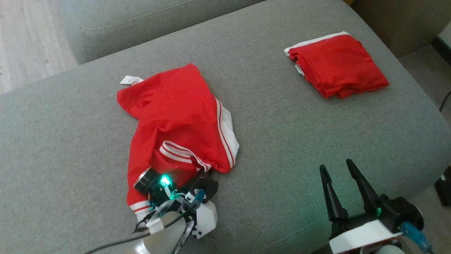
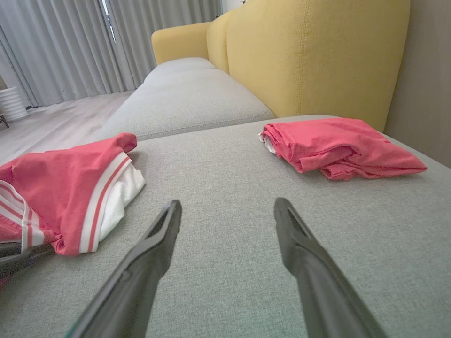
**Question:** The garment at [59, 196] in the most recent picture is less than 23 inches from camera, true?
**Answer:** Yes

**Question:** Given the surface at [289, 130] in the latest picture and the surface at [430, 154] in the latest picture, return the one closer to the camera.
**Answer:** The surface at [289, 130] in the latest picture

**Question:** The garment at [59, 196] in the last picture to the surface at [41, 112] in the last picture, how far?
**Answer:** 140.6 inches

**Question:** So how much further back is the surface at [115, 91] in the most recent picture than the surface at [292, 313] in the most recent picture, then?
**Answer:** 130.8 inches

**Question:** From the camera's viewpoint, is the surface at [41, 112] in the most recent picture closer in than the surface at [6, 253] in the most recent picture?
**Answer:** No

